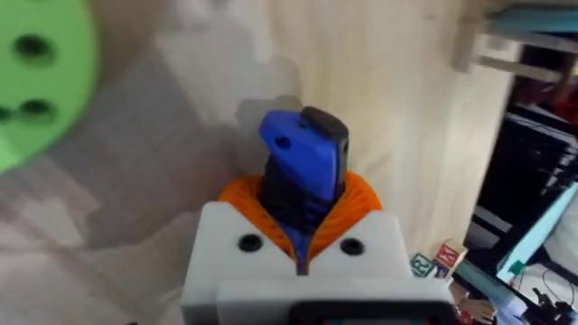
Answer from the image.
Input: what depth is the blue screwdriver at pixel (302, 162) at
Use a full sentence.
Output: Looking through the camera, the blue screwdriver at pixel (302, 162) is about 6.2 in away.
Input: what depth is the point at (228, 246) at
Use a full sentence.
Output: Looking through the camera, the point at (228, 246) is about 4.9 in away.
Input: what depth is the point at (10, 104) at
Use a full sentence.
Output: Looking through the camera, the point at (10, 104) is about 3.6 in away.
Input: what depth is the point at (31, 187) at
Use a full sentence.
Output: Looking through the camera, the point at (31, 187) is about 4.8 in away.
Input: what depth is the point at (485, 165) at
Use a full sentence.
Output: Looking through the camera, the point at (485, 165) is about 19.8 in away.
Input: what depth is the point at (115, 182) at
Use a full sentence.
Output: Looking through the camera, the point at (115, 182) is about 5.6 in away.
